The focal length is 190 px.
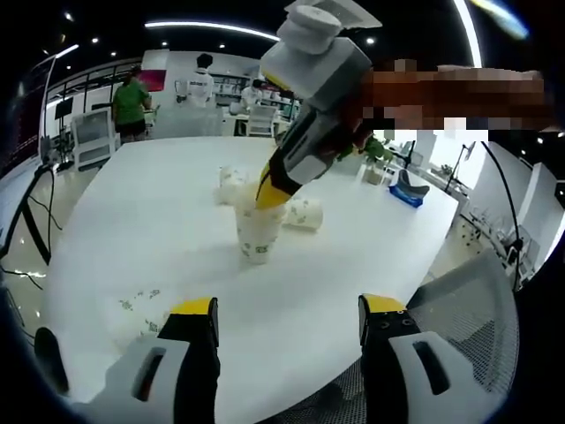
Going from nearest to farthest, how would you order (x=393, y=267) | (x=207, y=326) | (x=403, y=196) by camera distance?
(x=207, y=326), (x=393, y=267), (x=403, y=196)

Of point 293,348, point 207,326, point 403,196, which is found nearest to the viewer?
point 207,326

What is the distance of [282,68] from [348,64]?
1.84 inches

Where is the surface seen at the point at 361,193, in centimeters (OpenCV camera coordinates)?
(27.9, -6.9, 65.9)

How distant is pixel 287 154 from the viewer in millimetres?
170

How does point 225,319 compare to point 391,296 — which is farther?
point 391,296

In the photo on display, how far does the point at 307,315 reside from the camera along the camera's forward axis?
223 mm

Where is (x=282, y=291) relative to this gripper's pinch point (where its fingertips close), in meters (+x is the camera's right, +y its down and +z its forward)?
(-0.004, 0.063, 0.127)

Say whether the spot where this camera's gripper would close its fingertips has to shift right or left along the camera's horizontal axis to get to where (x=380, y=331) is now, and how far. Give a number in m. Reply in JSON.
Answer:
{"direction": "right", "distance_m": 0.047}

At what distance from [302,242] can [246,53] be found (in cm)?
584.5

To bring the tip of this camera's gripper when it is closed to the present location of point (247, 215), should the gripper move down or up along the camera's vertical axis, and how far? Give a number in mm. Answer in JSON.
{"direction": "up", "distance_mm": 46}

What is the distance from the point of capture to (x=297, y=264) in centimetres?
30.3

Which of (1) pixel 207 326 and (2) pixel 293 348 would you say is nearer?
(1) pixel 207 326

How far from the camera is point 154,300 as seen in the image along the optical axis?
18.2 cm

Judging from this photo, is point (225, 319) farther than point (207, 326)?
Yes

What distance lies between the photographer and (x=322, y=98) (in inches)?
4.45

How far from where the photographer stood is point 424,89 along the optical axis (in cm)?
9.0

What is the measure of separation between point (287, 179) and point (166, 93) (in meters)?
3.186

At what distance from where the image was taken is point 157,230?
293 millimetres

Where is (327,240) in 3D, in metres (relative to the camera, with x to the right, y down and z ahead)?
(0.082, 0.058, 0.375)

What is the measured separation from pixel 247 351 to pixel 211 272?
0.128 meters

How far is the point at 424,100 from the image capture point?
9.6cm

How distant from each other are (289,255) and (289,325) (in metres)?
0.131

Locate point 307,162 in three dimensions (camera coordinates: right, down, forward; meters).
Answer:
(0.017, -0.040, 0.148)

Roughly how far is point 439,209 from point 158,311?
119.3 cm

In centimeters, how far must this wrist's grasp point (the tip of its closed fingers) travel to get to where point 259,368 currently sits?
12.7

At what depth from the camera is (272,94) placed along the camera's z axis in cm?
471.8
